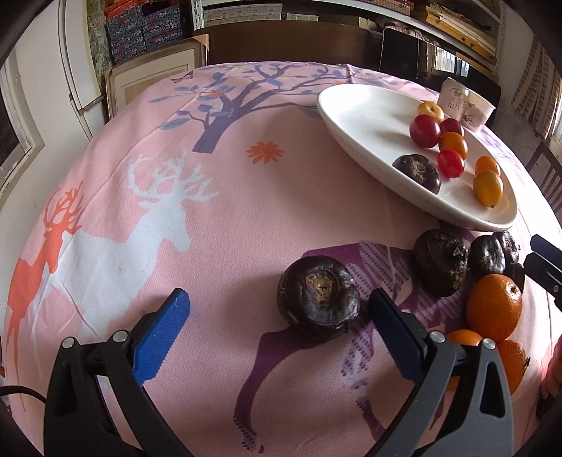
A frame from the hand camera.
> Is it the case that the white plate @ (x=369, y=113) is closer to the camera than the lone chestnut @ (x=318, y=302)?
No
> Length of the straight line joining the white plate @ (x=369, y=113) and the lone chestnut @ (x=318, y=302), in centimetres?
24.8 centimetres
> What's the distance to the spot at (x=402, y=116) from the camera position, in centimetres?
23.9 centimetres
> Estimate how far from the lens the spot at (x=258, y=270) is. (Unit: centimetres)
12.2 centimetres
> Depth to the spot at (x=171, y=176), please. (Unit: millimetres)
167 millimetres
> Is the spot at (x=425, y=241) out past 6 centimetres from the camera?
Yes
